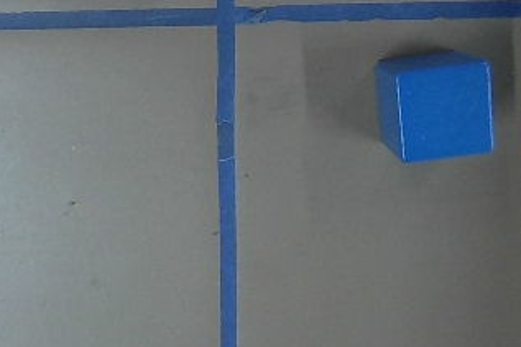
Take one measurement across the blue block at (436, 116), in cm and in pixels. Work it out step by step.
Real size ≈ 6.0 cm
Endpoints: (430, 52), (441, 157)
Size in the image = √((441 - 430)² + (157 - 52)²) = 106 px
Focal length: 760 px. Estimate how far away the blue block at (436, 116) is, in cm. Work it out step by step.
Depth = focal length × real size / size in the image = 760 × 6.0 / 106 = 43.0 cm
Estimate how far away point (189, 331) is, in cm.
48.3
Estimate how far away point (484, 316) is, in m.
0.482
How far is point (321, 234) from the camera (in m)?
0.468
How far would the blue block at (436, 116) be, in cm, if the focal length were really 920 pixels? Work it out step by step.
Depth = focal length × real size / size in the image = 920 × 6.0 / 106 = 52.1 cm
